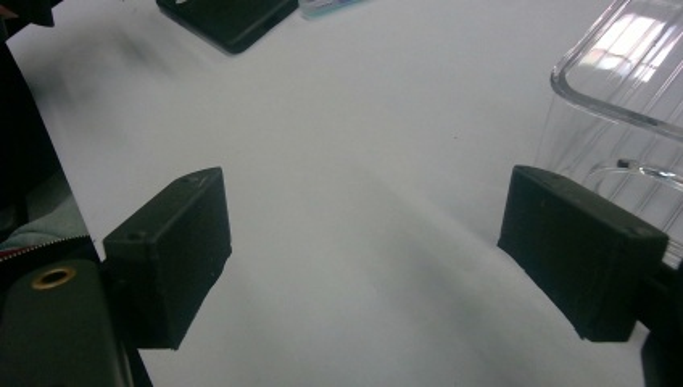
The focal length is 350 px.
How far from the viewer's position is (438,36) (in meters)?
0.225

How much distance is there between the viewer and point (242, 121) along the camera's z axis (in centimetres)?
23.6

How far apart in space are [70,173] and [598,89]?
346 millimetres

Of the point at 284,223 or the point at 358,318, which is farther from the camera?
the point at 284,223

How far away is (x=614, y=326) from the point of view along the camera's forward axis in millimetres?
71

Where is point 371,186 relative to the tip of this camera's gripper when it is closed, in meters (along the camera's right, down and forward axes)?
(0.007, -0.010, 0.068)

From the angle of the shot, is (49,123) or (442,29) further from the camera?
(49,123)

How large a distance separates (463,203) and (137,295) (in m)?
0.135

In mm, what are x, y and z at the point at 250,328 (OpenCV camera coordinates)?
(-42, 62, 160)

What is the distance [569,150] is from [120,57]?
381mm

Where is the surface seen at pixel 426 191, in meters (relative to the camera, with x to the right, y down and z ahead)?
(0.041, -0.001, 0.170)

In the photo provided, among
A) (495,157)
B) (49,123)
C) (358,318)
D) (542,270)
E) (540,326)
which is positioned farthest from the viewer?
(49,123)

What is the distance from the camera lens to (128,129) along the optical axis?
0.886ft

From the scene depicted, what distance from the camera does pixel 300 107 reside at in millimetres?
227

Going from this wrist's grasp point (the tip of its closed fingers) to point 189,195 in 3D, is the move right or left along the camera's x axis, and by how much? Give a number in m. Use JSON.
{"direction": "left", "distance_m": 0.043}

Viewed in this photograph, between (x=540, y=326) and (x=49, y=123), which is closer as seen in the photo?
(x=540, y=326)

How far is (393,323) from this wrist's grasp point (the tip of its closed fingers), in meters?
0.058

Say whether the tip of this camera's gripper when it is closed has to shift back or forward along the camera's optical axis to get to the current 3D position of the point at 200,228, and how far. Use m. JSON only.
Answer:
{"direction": "back", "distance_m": 0.032}

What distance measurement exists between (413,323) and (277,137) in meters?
0.135

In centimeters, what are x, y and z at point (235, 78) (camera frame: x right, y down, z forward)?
(-7.9, -8.7, 26.3)

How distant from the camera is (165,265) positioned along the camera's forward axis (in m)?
0.067

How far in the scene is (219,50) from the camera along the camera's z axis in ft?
0.952

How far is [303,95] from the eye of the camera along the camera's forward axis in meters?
0.232

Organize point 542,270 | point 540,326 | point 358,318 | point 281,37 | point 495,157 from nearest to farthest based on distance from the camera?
1. point 542,270
2. point 540,326
3. point 358,318
4. point 495,157
5. point 281,37

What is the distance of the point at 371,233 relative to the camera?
0.549ft

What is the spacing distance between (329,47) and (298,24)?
0.047 m

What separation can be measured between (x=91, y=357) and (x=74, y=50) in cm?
44.9
